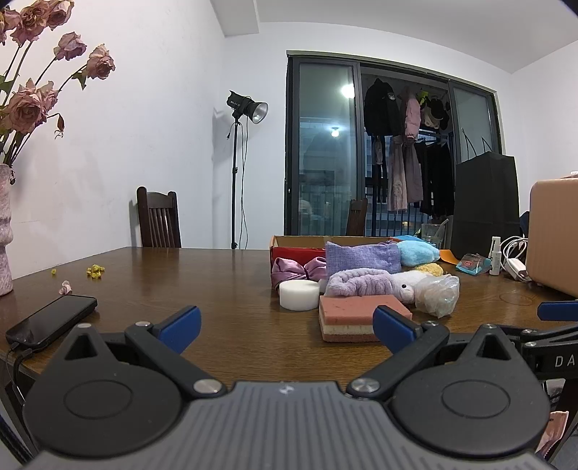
Relative to the white round sponge @ (298, 294), pixel (413, 69) is further back by 66.2 in.
In camera coordinates, the purple satin scrunchie @ (289, 269) has a depth of 17.1 in.
As for pixel (309, 155) and pixel (78, 158), the farther away is pixel (309, 155).
The depth at pixel (408, 34) is 75.7 in.
From where the picture was taken, pixel (324, 319) is about 10.9 in away.
From the white round sponge @ (298, 294) to the purple satin scrunchie @ (289, 269) it is 2.9 in.
